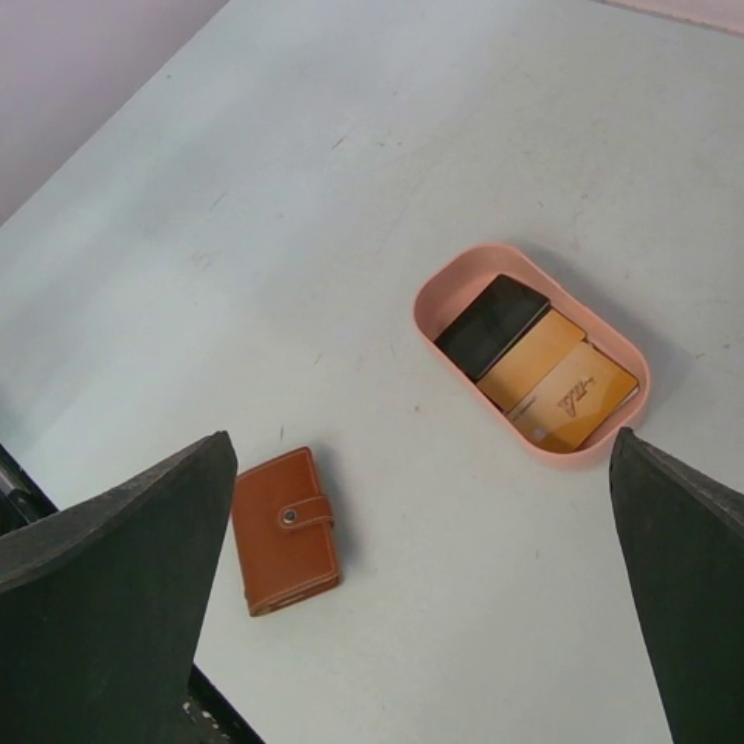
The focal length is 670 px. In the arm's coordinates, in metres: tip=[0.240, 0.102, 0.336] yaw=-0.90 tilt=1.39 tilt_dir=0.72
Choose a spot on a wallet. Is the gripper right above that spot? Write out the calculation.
Wallet: at (282, 518)
Going straight down, the gripper lands at: (553, 629)
Gap right in the image ≈ -0.184 m
Gap up in the image ≈ 0.078 m
Image right, in the arm's axes = (cos(yaw), sin(yaw)) = (cos(-0.90), sin(-0.90)) = (0.622, -0.783)
Image up, in the arm's axes = (-sin(yaw), cos(yaw)) = (0.783, 0.622)
Move = gap right * image right + gap up * image up = -0.184 * (0.622, -0.783) + 0.078 * (0.783, 0.622) = (-0.053, 0.193) m
Target = tip + move = (0.240, 0.102) + (-0.053, 0.193) = (0.187, 0.295) m
Distance to move = sqrt((-0.053)^2 + 0.193^2) = 0.200 m
Lined up (within 0.02 m)? 0.200 >= 0.02, so no
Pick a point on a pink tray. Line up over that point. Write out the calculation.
Pink tray: at (492, 259)
Going straight down, the gripper lands at: (553, 629)
Gap right in the image ≈ -0.023 m
Gap up in the image ≈ 0.277 m
Image right, in the arm's axes = (cos(yaw), sin(yaw)) = (cos(-0.90), sin(-0.90)) = (0.622, -0.783)
Image up, in the arm's axes = (-sin(yaw), cos(yaw)) = (0.783, 0.622)
Move = gap right * image right + gap up * image up = -0.023 * (0.622, -0.783) + 0.277 * (0.783, 0.622) = (0.203, 0.190) m
Target = tip + move = (0.240, 0.102) + (0.203, 0.190) = (0.443, 0.292) m
Distance to move = sqrt(0.203^2 + 0.190^2) = 0.278 m
Lined up to begin with (within 0.02 m)? 0.278 >= 0.02, so no
